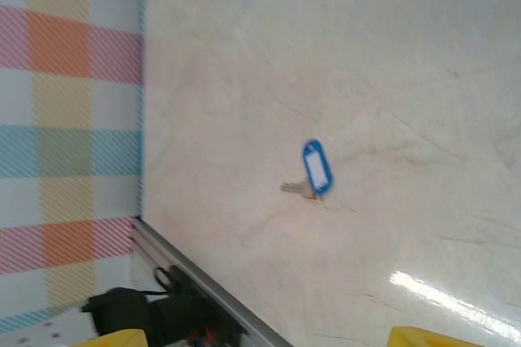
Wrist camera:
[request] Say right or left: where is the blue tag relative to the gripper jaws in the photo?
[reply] Right.
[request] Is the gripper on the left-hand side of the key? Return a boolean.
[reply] True
